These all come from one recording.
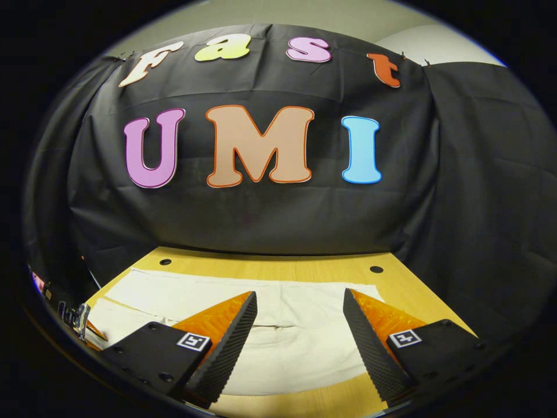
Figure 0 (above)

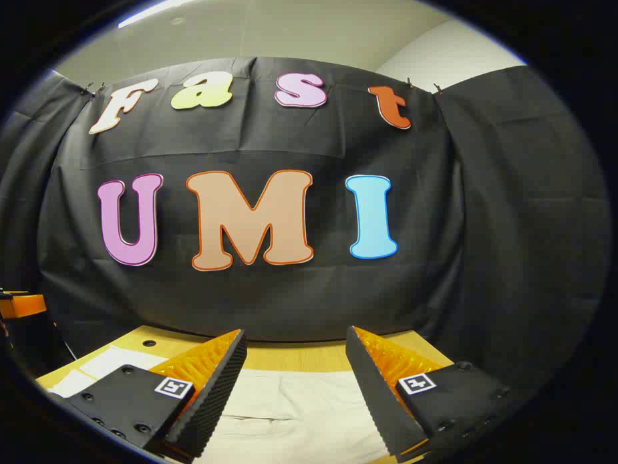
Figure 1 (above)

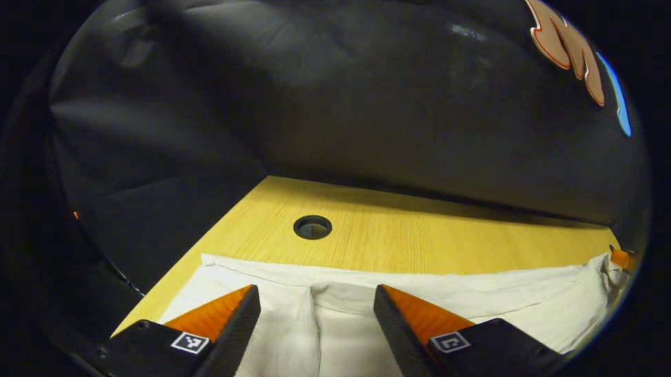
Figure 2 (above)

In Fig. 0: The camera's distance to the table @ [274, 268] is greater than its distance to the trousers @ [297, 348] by 0.33 meters.
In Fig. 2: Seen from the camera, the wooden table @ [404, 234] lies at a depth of 0.29 meters.
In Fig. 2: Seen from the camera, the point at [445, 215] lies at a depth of 0.32 meters.
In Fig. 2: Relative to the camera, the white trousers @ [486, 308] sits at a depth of 0.16 meters.
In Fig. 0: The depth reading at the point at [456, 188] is 0.51 meters.
